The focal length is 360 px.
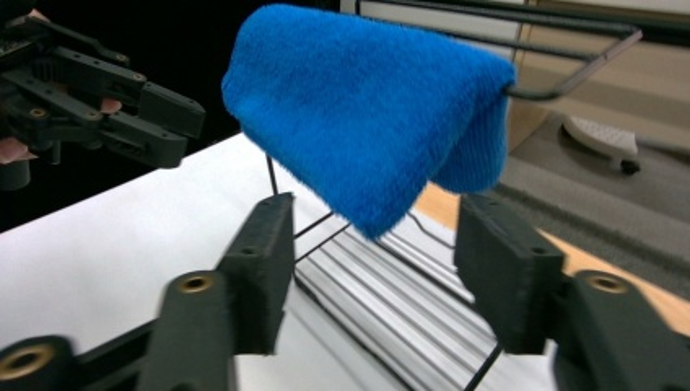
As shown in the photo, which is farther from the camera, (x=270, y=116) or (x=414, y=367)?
(x=414, y=367)

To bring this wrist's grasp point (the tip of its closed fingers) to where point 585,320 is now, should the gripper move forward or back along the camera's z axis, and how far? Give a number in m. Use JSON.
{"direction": "back", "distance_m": 0.054}

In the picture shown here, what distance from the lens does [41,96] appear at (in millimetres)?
176

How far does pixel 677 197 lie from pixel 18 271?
1939 mm

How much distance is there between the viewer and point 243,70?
195mm

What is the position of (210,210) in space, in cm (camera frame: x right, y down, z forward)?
(-18.6, 2.2, 49.1)

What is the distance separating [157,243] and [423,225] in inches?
13.33

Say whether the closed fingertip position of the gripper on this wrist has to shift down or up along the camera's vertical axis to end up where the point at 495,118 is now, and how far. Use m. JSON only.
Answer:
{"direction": "up", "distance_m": 0.035}

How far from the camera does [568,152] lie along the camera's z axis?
5.404 ft

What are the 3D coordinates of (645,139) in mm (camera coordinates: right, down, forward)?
(1448, -268, 1688)

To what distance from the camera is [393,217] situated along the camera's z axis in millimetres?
127

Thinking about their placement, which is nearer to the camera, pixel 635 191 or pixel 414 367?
pixel 414 367

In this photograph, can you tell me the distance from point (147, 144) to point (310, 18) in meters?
0.121

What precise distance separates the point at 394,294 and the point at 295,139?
0.259m

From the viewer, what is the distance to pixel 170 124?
241 mm

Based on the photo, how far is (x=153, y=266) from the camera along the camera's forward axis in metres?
0.418

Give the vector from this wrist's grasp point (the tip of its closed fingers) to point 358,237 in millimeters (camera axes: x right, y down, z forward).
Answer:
(9, 45, 327)

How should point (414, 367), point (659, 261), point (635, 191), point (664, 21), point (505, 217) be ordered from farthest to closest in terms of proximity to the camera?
point (635, 191) > point (659, 261) > point (664, 21) > point (414, 367) > point (505, 217)

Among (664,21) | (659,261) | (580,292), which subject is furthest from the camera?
(659,261)

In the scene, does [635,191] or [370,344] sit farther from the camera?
[635,191]

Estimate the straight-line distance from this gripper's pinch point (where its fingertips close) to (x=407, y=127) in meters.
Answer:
0.039

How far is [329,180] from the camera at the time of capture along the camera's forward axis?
142 mm

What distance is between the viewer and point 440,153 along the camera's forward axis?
12.8cm

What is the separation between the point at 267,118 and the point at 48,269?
417 millimetres

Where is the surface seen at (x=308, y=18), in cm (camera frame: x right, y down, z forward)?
(-1.7, -8.5, 17.0)

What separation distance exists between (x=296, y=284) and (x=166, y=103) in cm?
23.2

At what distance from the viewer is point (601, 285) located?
0.065 metres
